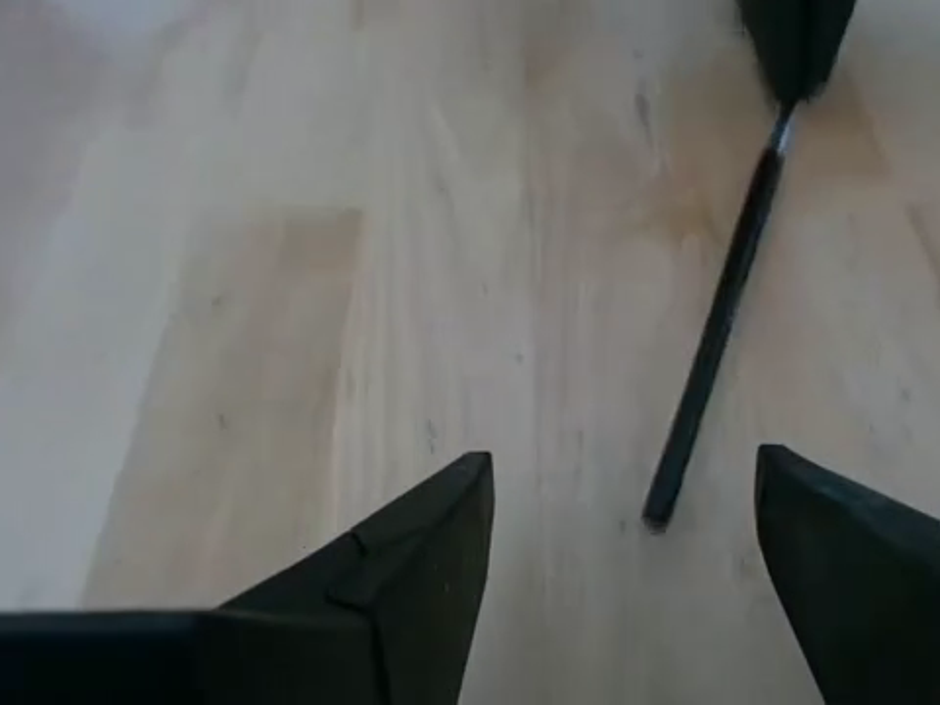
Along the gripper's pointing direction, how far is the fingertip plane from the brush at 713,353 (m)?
0.039
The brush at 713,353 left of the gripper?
No.
